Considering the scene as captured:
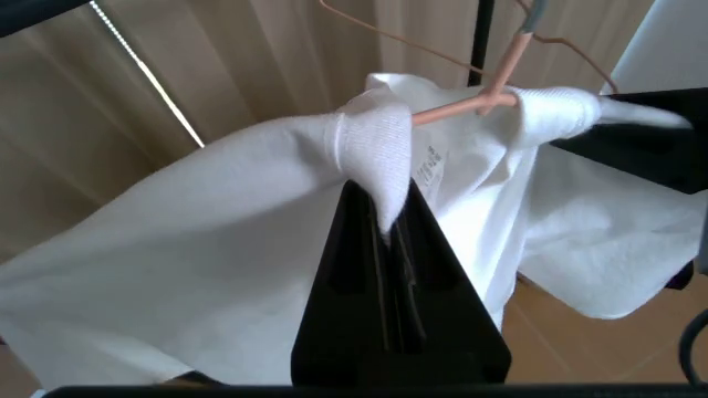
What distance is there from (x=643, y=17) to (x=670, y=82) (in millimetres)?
240

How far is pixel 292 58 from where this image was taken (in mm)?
700

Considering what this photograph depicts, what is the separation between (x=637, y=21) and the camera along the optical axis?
1199mm

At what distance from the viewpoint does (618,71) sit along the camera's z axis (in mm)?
1348

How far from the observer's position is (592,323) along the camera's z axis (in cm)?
113.5

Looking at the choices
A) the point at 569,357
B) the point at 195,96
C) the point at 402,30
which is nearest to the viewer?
the point at 195,96

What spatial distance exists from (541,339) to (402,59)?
3.143ft

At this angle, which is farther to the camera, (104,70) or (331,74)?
(331,74)

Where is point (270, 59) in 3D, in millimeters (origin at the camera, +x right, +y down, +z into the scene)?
(-150, -259, 670)

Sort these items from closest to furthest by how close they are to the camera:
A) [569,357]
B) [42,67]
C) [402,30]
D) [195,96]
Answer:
[42,67], [195,96], [402,30], [569,357]

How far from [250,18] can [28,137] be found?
392mm

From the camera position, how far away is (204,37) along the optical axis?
60.0 centimetres

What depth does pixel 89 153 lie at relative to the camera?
2.046ft

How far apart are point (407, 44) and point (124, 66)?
0.578 m

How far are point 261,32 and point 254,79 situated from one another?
11.1 centimetres

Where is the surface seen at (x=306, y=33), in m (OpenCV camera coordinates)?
(-0.085, -0.316, 0.690)

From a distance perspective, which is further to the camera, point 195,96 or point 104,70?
point 195,96

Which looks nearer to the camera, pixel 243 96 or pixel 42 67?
pixel 42 67

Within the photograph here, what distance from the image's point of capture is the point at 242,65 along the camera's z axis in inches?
26.86

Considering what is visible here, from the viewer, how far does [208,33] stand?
1.977 ft

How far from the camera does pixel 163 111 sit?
0.632 m

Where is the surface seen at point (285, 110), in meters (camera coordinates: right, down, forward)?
(-0.143, -0.194, 0.789)

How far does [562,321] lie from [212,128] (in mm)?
1180
